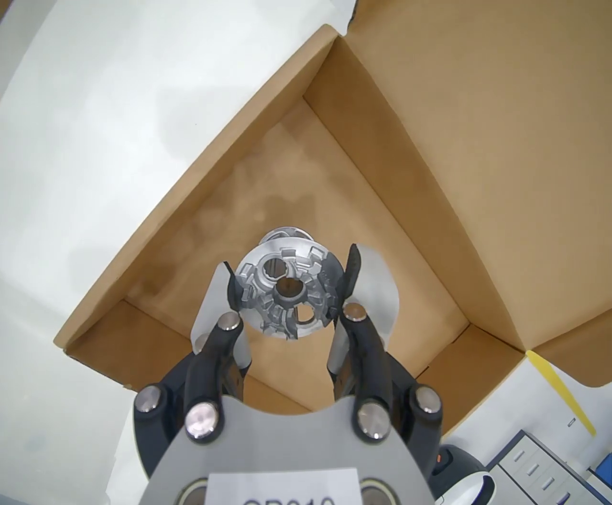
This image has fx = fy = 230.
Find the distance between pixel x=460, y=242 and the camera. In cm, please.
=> Roughly 15.3 cm
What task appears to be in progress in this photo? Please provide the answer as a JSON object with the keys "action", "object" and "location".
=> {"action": "picking up or placing with a gripper", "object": "round metal part with holes", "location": "open cardboard box"}
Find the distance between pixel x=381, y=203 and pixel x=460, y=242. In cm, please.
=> Roughly 6.7 cm
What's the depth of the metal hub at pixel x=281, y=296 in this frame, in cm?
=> Roughly 11.2 cm
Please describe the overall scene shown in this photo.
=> A two-fingered gripper extends from the bottom of the view and holds a round, silver-coloured metal part over an open, otherwise empty cardboard box. The box rests on a pale surface, with one of its flaps spread out toward the upper right. A white drawer unit and a strip of yellow tape are visible toward the lower right.
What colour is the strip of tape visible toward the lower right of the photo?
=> The strip of tape is yellow.
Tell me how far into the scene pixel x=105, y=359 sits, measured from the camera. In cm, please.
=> Roughly 13.6 cm
